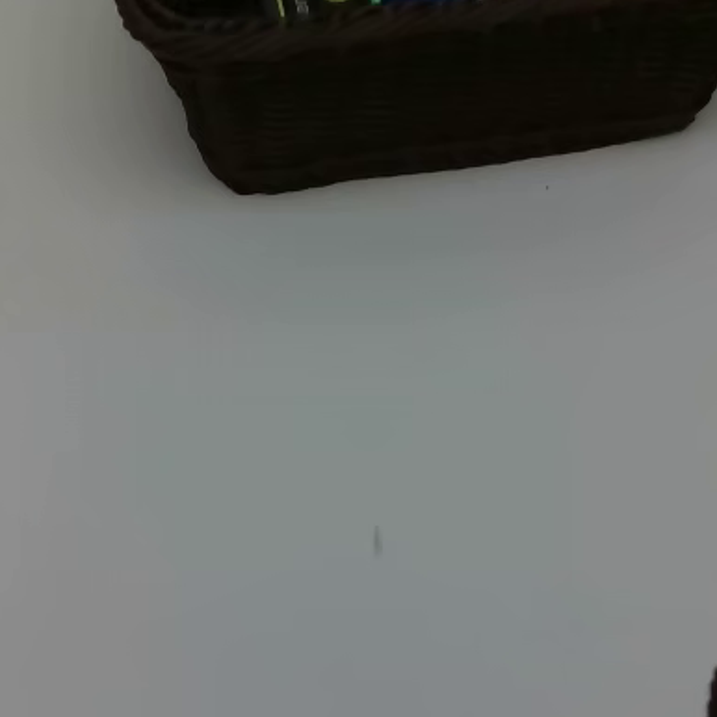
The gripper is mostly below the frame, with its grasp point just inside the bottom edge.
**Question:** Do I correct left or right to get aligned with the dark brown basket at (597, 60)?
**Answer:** right

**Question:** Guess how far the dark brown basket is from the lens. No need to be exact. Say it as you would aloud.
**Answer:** forty-nine centimetres

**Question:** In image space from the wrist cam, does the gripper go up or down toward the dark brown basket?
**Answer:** up

